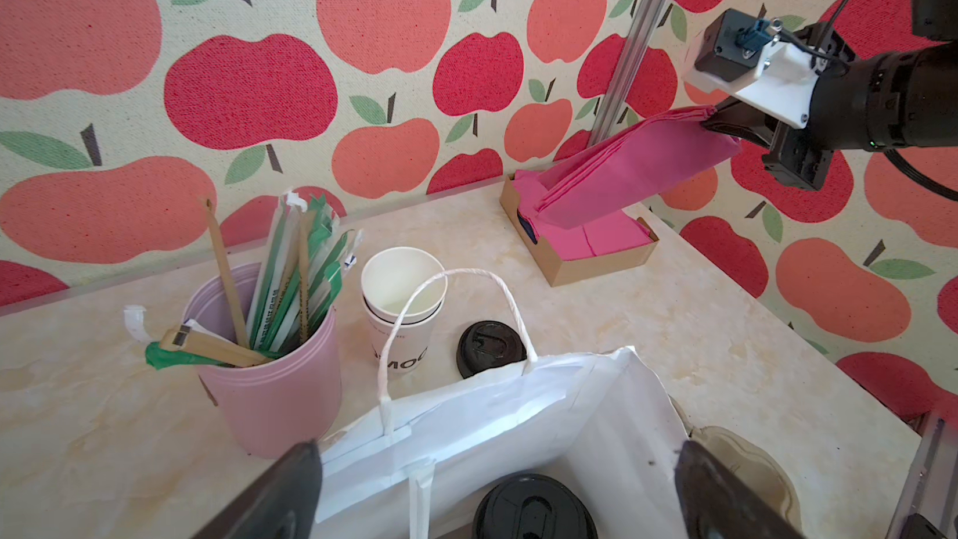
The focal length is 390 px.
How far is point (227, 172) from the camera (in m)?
0.512
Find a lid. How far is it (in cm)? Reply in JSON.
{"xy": [533, 538], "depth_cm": 26.6}
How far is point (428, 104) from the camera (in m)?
0.636
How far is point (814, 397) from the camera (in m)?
0.574
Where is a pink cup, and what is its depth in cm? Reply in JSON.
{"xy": [278, 399], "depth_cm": 32.3}
